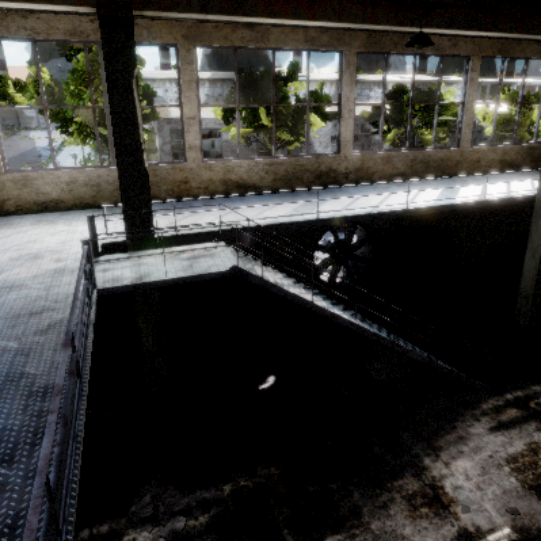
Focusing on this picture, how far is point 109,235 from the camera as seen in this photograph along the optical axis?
7984mm

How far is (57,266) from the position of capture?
7012 millimetres

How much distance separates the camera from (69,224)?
29.6 feet

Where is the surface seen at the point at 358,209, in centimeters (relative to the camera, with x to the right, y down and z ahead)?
(204, -146, 976)

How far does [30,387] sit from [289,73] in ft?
83.8

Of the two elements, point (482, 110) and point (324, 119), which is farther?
point (482, 110)

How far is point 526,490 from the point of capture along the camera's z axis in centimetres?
779

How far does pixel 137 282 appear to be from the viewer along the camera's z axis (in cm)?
640

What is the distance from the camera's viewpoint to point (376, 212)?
31.3 ft

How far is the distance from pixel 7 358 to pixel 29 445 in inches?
56.7

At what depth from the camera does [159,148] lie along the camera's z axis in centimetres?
3097

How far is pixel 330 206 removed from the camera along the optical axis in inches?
394

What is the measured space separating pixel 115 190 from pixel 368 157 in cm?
661

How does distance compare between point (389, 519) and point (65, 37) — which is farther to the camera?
point (65, 37)

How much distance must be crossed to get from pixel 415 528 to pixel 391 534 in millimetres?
431

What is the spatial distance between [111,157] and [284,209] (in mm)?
7116

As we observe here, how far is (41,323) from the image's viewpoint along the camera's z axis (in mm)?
5414

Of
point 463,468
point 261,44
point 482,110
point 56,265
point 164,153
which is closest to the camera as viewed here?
point 56,265

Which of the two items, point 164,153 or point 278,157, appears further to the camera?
point 164,153

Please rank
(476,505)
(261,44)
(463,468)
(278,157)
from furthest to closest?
(278,157) > (261,44) > (463,468) > (476,505)

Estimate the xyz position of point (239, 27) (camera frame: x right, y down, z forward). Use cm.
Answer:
(-70, -559, 946)

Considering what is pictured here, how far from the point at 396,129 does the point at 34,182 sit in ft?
84.2

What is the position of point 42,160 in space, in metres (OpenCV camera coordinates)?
(-22.61, -11.30, 43.99)
